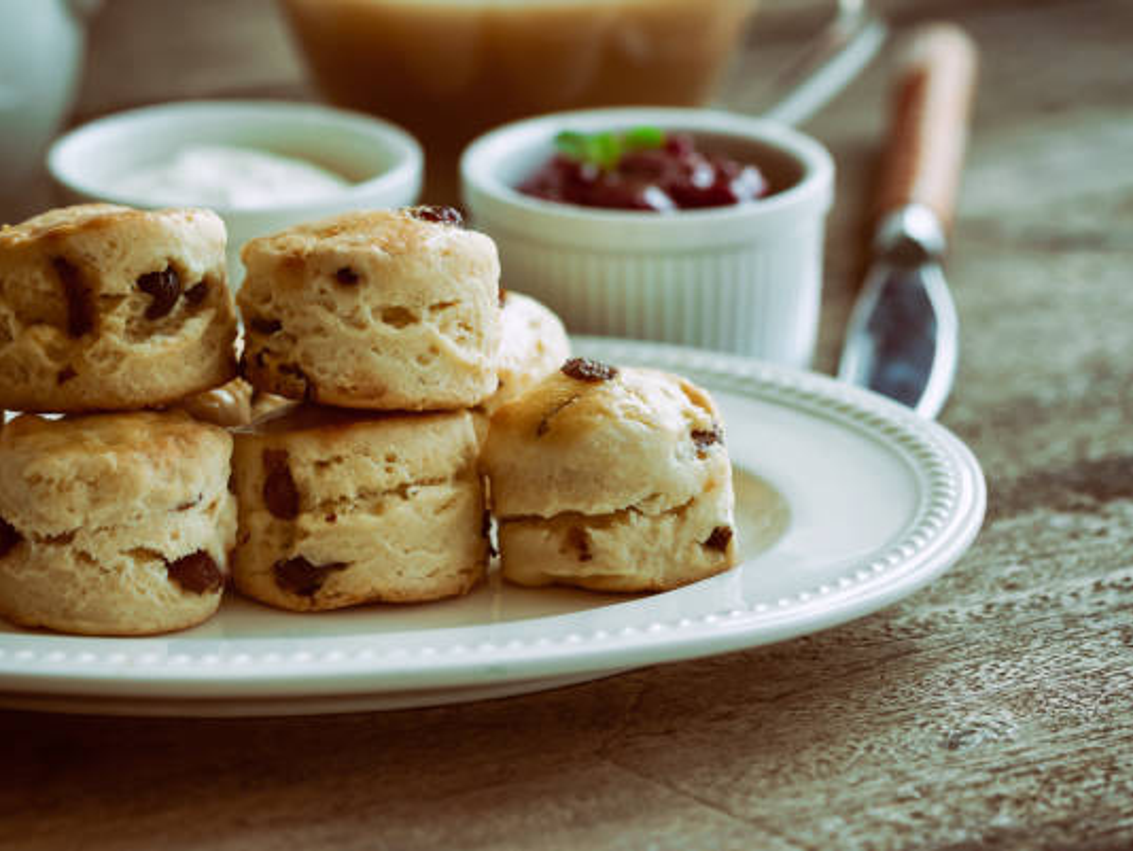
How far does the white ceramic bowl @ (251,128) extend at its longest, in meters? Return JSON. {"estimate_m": 0.093}
